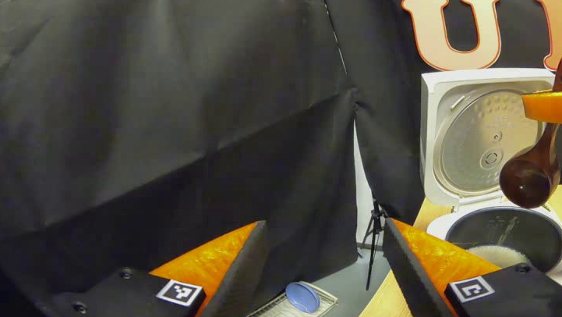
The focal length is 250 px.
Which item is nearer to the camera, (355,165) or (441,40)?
(441,40)

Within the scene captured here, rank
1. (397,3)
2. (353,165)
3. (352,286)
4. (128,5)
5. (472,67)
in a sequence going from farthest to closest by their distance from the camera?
(352,286) → (353,165) → (397,3) → (472,67) → (128,5)

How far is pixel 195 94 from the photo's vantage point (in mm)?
436

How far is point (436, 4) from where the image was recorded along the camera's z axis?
0.53 metres

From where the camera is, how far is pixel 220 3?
0.45 meters

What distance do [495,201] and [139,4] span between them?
2.507 ft

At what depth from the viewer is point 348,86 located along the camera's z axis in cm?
90.6

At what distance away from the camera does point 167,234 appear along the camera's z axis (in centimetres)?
43.5

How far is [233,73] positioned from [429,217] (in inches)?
25.00

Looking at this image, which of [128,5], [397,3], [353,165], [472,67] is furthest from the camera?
[353,165]

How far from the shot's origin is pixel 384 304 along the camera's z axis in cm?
35.0

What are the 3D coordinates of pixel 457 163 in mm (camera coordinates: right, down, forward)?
(259, 18, 302)

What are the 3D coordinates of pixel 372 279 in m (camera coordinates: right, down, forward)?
(0.487, 0.821, 1.221)

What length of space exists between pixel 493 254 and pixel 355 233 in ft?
3.23

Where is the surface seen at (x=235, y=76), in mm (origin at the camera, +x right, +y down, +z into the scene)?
(-102, -197, 505)

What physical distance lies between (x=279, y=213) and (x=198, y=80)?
1.531 feet

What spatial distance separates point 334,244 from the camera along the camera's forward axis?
1.15 m

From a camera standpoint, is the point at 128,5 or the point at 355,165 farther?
the point at 355,165

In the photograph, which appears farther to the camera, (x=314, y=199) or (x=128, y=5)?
(x=314, y=199)

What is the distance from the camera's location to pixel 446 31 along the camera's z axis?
558mm

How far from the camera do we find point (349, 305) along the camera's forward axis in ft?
3.64

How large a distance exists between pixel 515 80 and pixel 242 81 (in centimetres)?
51.2

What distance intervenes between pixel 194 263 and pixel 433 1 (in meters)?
0.91
